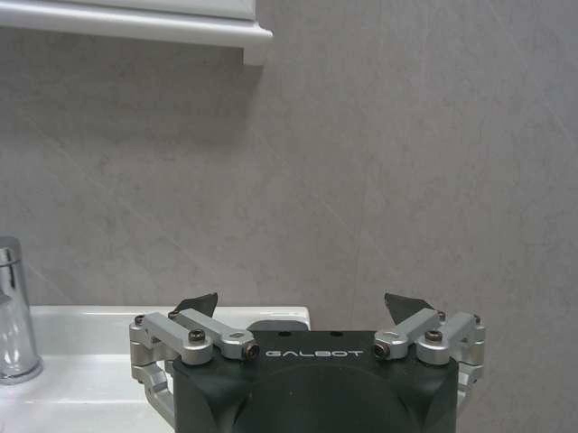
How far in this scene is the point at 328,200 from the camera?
539 mm

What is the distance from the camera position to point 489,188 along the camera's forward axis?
1.816 feet

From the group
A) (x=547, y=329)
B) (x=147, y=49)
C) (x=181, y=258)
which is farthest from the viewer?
(x=547, y=329)

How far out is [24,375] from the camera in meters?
0.456

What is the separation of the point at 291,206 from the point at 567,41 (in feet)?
1.550

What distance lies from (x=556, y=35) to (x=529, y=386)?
0.607 m

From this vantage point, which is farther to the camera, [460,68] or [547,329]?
[547,329]

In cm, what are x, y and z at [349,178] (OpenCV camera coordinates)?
(9.9, -6.2, 53.4)

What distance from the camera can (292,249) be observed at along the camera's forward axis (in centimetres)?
55.2

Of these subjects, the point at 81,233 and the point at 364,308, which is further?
the point at 364,308

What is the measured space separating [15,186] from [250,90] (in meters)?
0.350

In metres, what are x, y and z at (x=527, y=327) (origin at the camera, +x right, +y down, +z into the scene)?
(0.437, 0.196, 0.621)

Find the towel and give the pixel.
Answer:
(275, 326)

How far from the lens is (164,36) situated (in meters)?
0.380

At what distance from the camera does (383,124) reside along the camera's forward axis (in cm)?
51.8

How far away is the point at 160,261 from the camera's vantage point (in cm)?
53.0

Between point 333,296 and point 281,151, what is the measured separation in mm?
250

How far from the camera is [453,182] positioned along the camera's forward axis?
0.547 m
